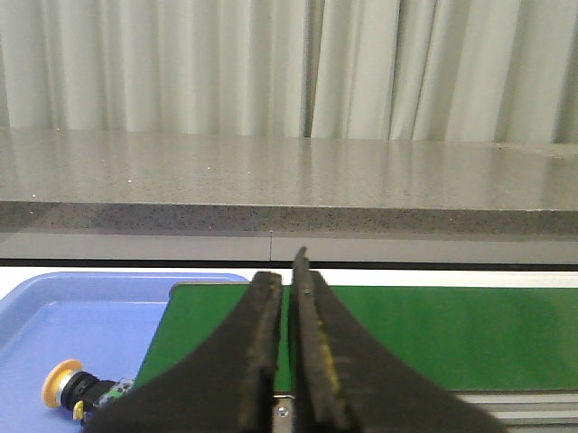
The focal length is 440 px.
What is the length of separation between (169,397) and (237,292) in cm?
37.3

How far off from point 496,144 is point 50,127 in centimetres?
117.4

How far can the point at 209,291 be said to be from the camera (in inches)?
16.78

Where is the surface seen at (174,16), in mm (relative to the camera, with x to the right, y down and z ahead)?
(-281, -439, 1088)

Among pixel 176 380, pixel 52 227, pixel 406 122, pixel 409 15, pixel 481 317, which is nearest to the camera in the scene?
pixel 176 380

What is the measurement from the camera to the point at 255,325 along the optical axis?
0.280ft

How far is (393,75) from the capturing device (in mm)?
1145

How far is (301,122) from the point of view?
1.167m

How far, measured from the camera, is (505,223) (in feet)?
2.052

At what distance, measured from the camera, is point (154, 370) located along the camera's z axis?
0.321 m

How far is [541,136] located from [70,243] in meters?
1.166

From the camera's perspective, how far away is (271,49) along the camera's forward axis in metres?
1.133

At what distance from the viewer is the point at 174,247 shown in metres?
0.626

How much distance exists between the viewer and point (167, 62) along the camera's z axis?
1123mm

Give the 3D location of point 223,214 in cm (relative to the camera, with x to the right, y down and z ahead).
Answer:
(-9.1, 2.4, 60.8)

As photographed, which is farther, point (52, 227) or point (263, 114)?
point (263, 114)

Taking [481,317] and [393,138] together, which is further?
[393,138]

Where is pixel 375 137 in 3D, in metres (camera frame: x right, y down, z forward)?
(0.228, -0.157, 1.180)

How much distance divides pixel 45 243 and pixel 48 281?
0.119 meters

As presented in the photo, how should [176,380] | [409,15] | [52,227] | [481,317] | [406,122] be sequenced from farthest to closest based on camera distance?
[406,122]
[409,15]
[52,227]
[481,317]
[176,380]

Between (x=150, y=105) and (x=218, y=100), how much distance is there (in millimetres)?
173

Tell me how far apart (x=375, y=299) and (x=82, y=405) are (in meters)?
0.261

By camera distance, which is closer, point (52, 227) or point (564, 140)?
point (52, 227)
